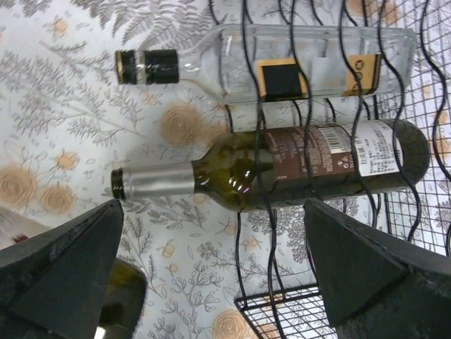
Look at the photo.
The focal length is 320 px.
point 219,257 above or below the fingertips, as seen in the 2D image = below
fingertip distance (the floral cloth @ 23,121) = 24.9 cm
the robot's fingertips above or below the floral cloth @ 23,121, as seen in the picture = below
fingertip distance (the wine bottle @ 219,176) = 12.0 cm
